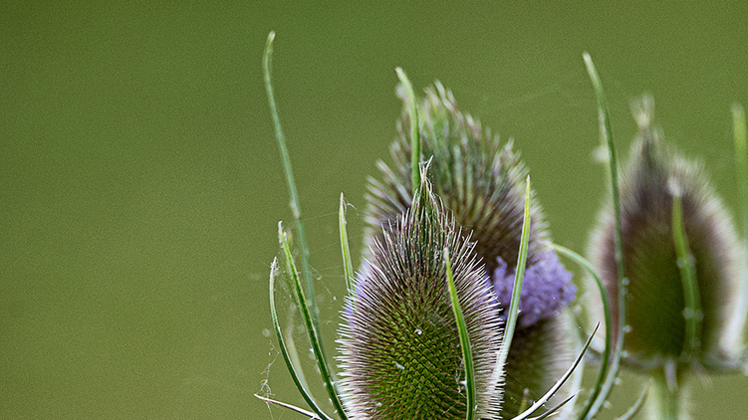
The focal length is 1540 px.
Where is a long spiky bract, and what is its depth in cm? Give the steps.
Pixel: (287, 173)
Edges: (270, 32), (315, 317)
Size in pixels = √((315 − 270)² + (317 − 32)²) = 289 px
Physical size ≈ 5.3 cm
Depth = focal length × physical size ÷ size in pixels = 1540 × 5.3 ÷ 289 = 28.2 cm
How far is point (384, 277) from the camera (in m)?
0.30
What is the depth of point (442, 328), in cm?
30.1
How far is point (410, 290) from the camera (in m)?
0.30
